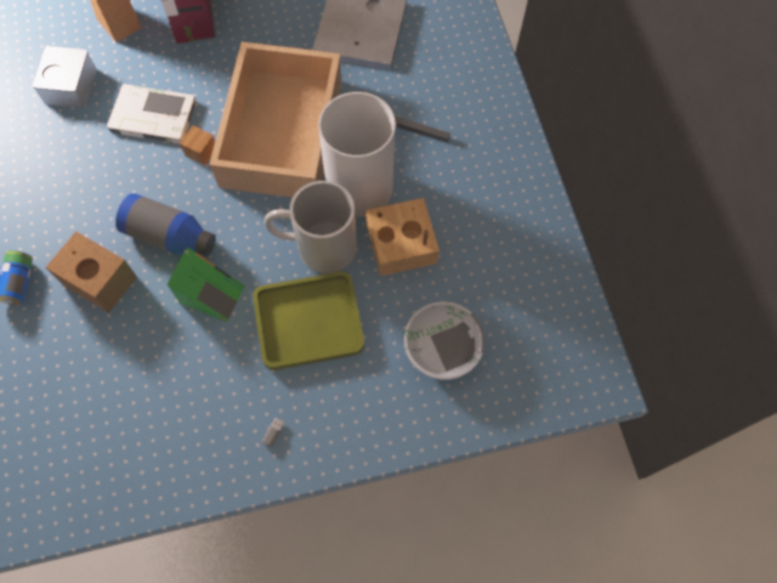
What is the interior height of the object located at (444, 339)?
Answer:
2.5 cm
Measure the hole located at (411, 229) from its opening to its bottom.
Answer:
2.4 cm
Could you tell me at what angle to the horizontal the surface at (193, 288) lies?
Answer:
44°
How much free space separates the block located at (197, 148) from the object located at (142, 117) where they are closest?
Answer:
1.4 cm
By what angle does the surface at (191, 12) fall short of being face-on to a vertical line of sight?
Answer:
90°
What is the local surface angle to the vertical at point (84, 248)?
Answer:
90°
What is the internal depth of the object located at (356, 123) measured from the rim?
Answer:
14.8 cm
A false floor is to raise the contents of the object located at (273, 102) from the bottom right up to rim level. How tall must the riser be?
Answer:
5.1 cm
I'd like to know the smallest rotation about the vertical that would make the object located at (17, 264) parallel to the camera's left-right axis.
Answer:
87°
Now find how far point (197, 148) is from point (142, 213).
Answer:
12.3 cm
